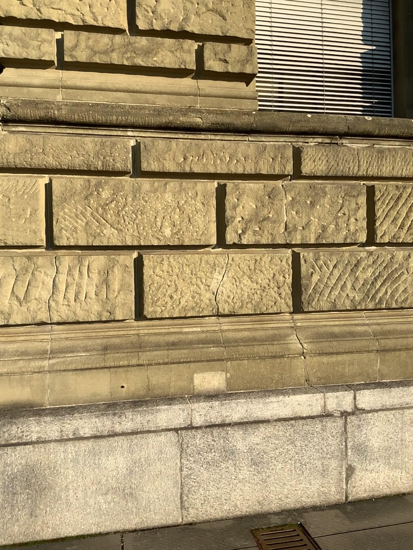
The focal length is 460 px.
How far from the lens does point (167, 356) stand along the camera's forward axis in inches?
123

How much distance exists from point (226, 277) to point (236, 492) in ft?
4.76

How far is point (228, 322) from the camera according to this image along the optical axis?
331cm

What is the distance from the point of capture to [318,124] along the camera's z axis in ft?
11.1

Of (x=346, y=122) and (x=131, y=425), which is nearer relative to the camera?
(x=131, y=425)

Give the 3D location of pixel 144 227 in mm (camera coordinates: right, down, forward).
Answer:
(-421, -283, 3129)

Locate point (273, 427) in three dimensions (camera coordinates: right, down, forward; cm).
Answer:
(46, 108, 311)

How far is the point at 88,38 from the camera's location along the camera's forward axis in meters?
3.17

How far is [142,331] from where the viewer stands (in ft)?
10.4

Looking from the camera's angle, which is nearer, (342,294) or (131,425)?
(131,425)

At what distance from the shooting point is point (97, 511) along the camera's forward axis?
2.87 m

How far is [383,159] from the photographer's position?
3.51 meters

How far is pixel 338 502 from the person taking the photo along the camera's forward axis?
317 centimetres

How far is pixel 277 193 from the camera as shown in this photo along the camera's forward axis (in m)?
3.33

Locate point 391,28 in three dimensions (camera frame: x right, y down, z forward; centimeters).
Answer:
(176, -229, 434)

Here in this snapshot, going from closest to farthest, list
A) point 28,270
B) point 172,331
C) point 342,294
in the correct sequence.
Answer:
point 28,270, point 172,331, point 342,294

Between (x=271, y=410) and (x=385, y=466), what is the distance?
3.24 feet

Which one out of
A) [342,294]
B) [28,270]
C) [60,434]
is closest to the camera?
[60,434]

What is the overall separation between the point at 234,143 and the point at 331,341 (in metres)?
1.61

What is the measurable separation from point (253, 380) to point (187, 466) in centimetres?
72

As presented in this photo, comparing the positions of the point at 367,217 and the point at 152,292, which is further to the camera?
the point at 367,217

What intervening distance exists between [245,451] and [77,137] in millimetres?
2385

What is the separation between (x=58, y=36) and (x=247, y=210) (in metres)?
1.77
